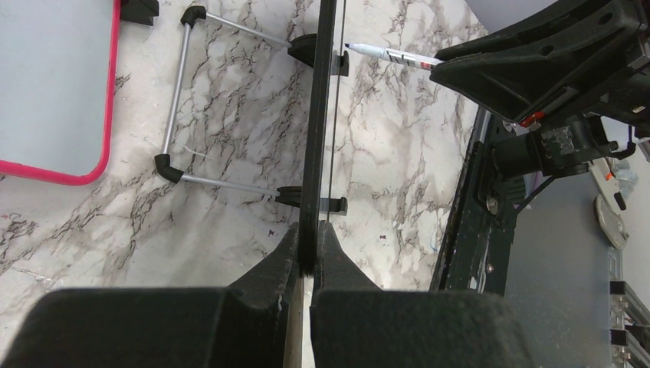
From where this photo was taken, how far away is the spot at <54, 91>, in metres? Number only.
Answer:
0.182
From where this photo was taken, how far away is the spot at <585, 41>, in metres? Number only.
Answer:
0.204
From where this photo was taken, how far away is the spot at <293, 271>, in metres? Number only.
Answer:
0.089
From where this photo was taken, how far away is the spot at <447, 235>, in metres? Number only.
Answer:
0.439
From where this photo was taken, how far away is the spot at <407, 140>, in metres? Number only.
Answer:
0.432
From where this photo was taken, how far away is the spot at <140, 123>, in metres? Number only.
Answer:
0.252
